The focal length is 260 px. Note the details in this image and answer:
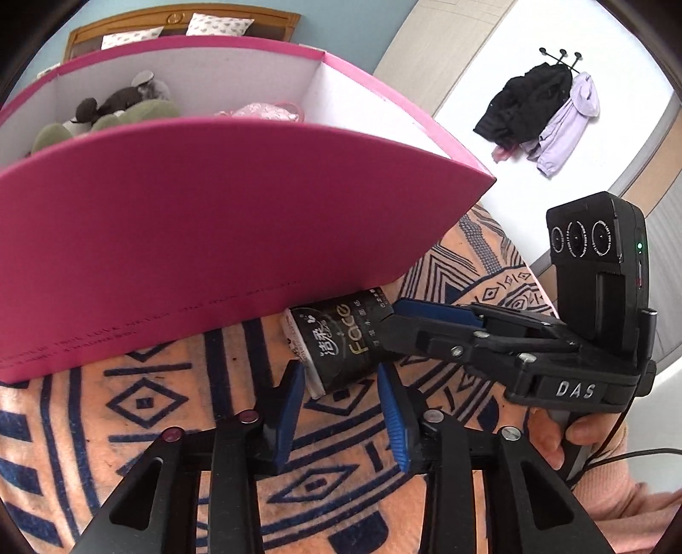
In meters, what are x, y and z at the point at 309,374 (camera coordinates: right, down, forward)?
(-0.015, 0.035, 0.120)

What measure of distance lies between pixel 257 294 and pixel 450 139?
140mm

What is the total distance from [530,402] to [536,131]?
1.348 m

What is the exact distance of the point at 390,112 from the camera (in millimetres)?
156

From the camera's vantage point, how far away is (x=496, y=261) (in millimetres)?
292

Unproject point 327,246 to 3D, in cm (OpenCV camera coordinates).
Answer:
(-0.5, -2.1, 10.2)

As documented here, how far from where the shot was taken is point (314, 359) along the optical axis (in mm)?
117

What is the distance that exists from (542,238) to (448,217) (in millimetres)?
1348

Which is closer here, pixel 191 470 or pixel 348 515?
pixel 191 470

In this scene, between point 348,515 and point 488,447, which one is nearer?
point 488,447

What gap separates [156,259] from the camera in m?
0.060

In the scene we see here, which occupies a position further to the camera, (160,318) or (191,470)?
(160,318)

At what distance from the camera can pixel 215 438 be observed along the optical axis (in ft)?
0.218

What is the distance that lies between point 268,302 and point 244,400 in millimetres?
48

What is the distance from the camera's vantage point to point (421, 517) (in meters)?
0.104

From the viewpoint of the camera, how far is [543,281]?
3.545ft

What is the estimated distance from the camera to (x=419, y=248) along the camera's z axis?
149 mm

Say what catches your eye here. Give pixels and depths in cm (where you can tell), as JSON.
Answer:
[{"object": "wall rack", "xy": [563, 54]}, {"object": "pink box", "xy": [212, 222], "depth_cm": 6.1}]
